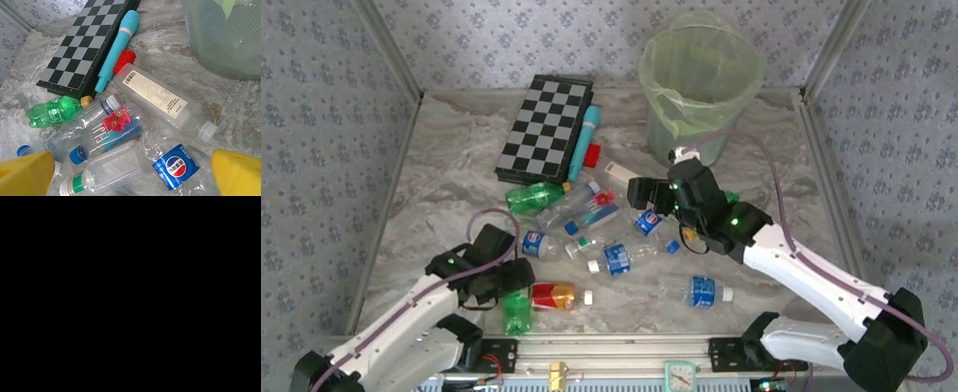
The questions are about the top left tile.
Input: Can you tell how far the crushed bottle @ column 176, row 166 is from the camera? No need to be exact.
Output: 8 inches
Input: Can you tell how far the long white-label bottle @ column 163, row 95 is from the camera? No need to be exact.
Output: 10 inches
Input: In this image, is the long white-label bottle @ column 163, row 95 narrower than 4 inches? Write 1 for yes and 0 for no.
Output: 1
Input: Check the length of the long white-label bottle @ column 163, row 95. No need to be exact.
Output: 8 inches
